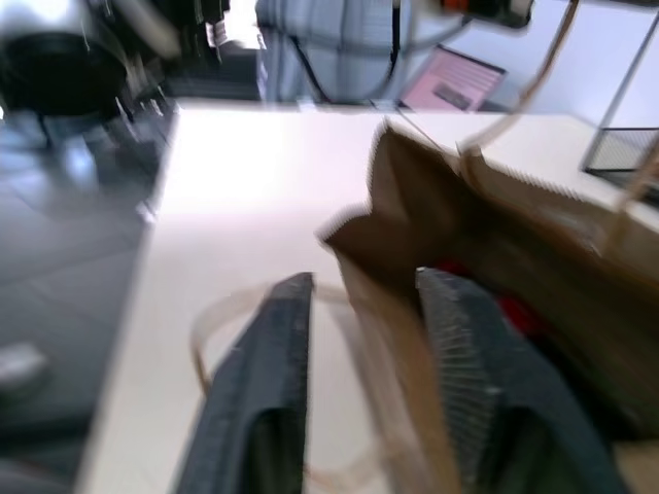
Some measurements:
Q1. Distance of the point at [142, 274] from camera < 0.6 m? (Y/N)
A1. Y

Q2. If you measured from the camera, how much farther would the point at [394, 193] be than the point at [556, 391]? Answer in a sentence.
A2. The point at [394, 193] sits 0.204 m further back.

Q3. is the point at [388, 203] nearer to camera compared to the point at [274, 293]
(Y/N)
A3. N

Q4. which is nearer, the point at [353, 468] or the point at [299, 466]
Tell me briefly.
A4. Looks like the point at [299, 466].

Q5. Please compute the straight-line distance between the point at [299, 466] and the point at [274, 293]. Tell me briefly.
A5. 0.032 m or so.

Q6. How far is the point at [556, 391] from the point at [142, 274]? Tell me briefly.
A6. 0.313 m

